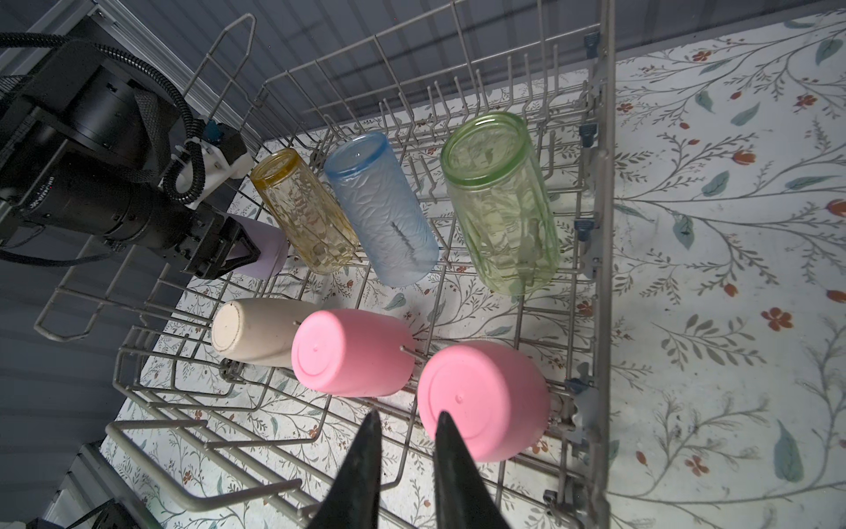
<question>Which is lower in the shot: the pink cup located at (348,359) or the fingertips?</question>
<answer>The fingertips.</answer>
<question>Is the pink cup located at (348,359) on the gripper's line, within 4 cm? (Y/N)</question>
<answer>N.</answer>
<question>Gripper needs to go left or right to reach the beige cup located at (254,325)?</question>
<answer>Left.</answer>
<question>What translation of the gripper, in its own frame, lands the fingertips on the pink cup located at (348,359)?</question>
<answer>Left 49 mm, then down 77 mm, then forward 108 mm.</answer>
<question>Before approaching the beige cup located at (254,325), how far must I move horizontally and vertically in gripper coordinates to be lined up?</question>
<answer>Left 157 mm, then down 99 mm.</answer>
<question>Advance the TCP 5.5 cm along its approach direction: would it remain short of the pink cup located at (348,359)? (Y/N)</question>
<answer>Y.</answer>
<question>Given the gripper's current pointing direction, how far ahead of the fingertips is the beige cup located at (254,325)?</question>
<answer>About 172 mm.</answer>
